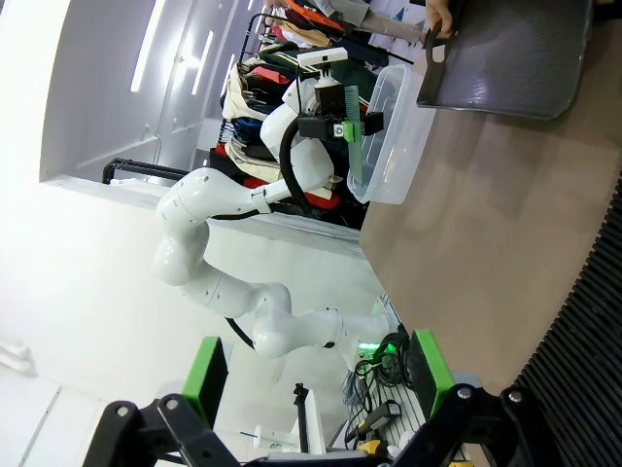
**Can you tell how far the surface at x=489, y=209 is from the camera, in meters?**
approx. 0.479 meters

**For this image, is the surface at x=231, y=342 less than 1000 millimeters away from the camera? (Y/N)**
N

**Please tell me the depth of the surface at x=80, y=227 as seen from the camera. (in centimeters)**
approx. 188.7 centimeters

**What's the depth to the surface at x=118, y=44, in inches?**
approx. 84.1 inches

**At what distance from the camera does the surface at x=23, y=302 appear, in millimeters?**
approx. 2005 millimeters

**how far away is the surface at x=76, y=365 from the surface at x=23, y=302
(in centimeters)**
approx. 65.8 centimeters

